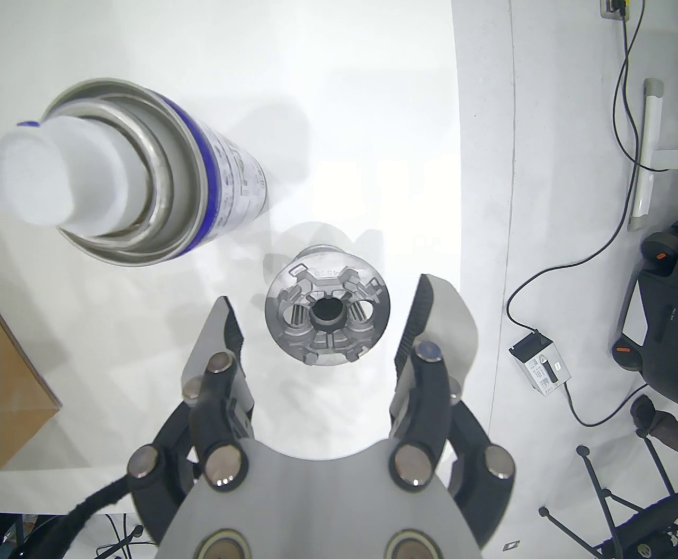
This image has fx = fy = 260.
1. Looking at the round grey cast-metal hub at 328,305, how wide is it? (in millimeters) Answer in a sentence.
The breadth of the round grey cast-metal hub at 328,305 is about 54 millimeters.
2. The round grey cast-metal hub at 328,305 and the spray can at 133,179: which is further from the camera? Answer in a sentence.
From the camera's viewpoint, the farther of the round grey cast-metal hub at 328,305 and the spray can at 133,179 is the round grey cast-metal hub.
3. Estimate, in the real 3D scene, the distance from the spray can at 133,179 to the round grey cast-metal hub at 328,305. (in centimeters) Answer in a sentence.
Going straight from the spray can at 133,179 to the round grey cast-metal hub at 328,305 covers 8.4 centimeters.
